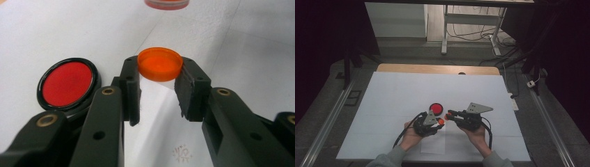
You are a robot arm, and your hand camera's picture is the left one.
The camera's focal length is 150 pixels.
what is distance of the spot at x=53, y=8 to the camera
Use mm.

Around 263 millimetres.

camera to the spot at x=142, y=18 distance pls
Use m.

0.226 metres or so.

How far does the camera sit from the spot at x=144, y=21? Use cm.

Estimated at 22.1 centimetres.

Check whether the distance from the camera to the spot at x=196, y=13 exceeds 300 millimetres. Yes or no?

no

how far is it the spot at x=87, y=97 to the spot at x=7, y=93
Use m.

Somewhere around 0.112 metres.

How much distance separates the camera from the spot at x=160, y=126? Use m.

Its depth is about 0.145 metres.

